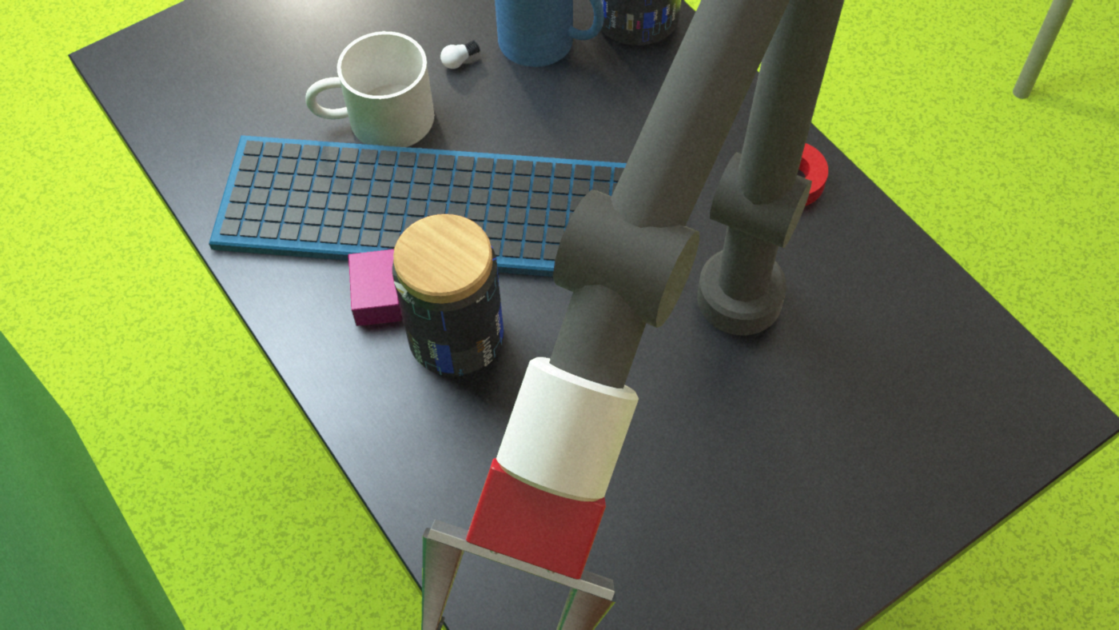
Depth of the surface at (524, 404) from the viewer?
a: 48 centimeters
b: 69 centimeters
b
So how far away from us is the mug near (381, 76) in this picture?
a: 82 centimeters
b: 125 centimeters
b
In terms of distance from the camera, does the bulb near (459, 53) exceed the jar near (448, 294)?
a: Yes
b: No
a
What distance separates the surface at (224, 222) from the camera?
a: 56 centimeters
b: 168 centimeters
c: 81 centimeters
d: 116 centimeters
d
